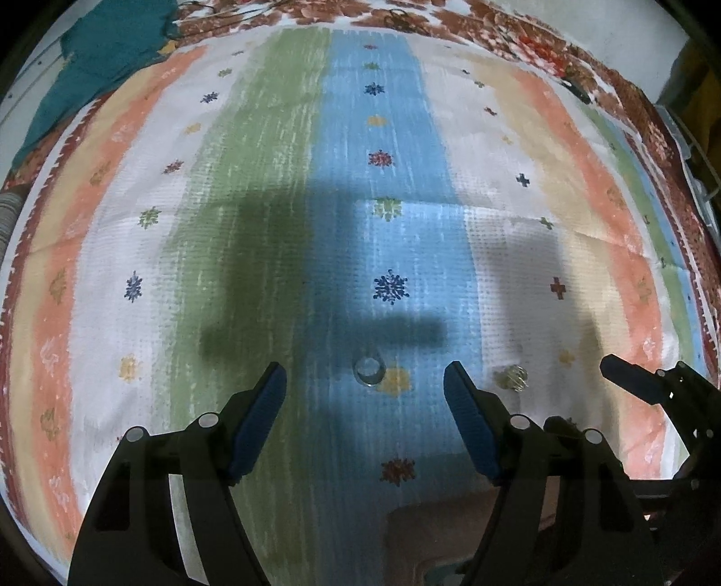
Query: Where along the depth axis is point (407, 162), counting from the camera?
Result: 208 millimetres
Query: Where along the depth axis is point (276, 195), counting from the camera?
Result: 185 millimetres
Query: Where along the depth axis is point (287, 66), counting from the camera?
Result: 241 millimetres
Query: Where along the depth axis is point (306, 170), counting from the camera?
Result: 195 millimetres
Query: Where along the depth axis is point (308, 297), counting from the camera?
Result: 167 millimetres
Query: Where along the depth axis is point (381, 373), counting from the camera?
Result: 159 millimetres
